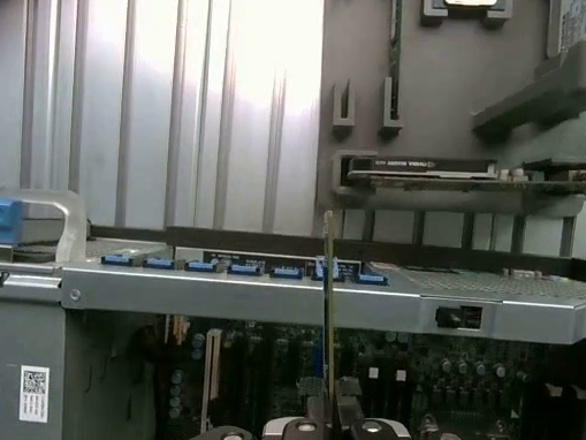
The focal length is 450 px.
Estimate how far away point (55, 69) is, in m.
0.351
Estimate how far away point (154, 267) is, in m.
0.216
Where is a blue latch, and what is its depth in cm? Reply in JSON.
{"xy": [2, 210], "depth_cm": 20.0}
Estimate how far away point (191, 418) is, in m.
0.356
